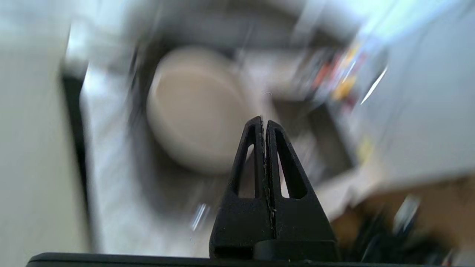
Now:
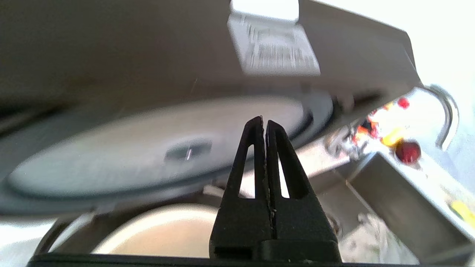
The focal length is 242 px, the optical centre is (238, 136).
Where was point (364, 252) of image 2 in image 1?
hidden
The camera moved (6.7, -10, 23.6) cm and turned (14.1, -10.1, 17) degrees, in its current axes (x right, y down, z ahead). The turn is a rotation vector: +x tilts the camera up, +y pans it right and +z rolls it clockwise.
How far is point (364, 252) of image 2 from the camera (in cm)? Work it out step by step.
Match in image 1: hidden, so can't triangulate
Estimated depth ≈ 81.8 cm
